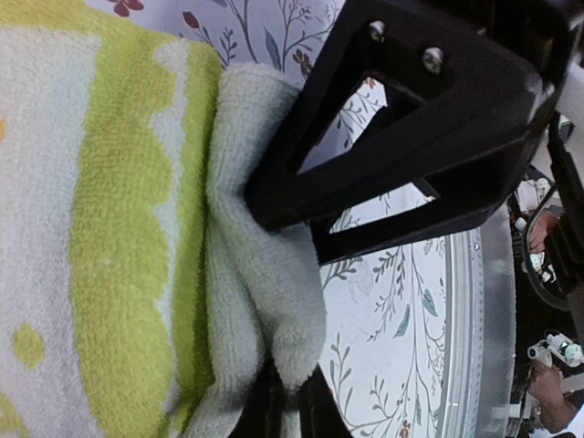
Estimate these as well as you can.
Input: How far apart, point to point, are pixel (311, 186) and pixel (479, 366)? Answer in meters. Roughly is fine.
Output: About 0.35 m, straight-line.
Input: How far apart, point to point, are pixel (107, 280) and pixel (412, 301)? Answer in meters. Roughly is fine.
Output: About 0.18 m, straight-line.
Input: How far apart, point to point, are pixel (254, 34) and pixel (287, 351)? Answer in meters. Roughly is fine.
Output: About 0.13 m, straight-line.
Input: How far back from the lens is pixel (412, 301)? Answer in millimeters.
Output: Around 187 mm.
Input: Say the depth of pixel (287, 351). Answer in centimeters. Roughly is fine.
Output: Roughly 8 cm.
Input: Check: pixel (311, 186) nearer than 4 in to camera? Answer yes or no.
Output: Yes.
